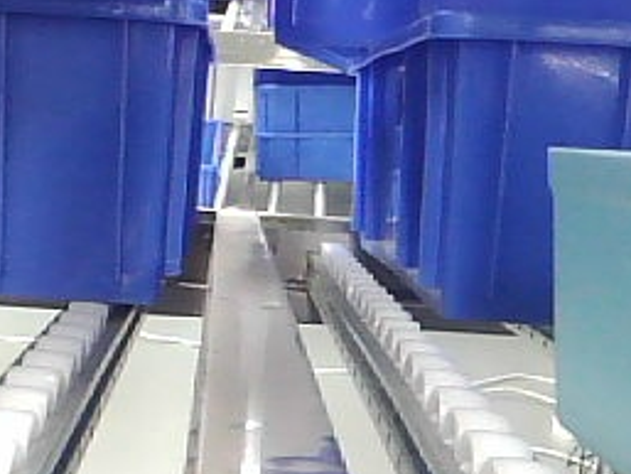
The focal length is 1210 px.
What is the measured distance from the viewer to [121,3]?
642 mm

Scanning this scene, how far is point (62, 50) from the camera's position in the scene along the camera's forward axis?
0.65 metres

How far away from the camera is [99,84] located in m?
0.65

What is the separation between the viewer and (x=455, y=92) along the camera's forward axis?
2.299ft

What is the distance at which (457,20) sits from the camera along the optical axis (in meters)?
0.70

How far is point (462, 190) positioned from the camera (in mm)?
701

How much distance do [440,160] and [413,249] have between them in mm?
111

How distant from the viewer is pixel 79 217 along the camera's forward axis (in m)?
0.67

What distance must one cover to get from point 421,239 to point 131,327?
195 mm

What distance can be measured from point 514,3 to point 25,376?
47.8cm

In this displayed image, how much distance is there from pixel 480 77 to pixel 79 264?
248 millimetres

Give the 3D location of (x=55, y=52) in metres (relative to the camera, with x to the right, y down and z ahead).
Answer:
(-0.140, -0.099, 0.646)

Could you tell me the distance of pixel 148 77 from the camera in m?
0.66

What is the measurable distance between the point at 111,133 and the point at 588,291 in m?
0.30

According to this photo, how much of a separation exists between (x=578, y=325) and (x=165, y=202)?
0.29m

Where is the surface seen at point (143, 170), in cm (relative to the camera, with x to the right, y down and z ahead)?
(-9.6, -3.7, 67.3)

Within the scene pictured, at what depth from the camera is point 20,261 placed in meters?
0.67

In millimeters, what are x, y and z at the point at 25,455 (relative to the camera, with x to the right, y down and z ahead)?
(-107, 81, 440)
